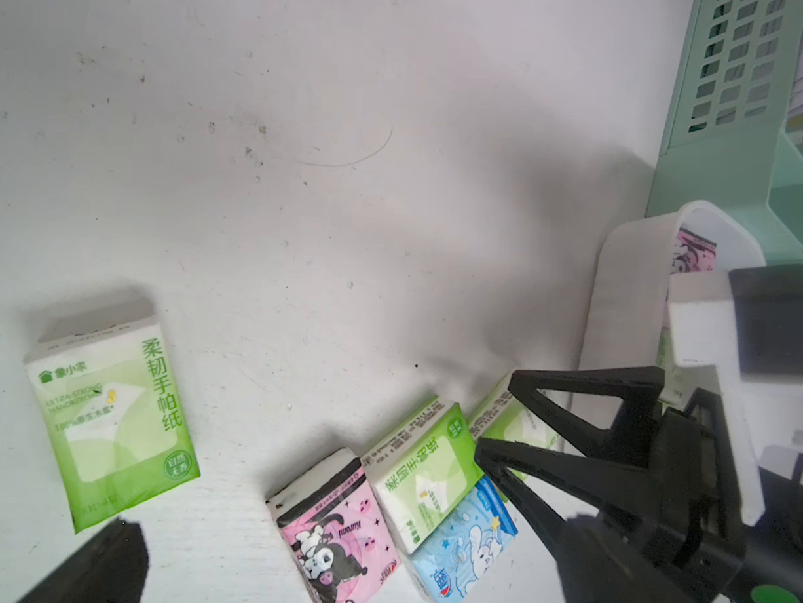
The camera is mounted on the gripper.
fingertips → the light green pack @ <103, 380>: 5.6 inches
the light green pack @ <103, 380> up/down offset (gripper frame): down 1.1 inches
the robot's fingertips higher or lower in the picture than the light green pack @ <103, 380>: lower
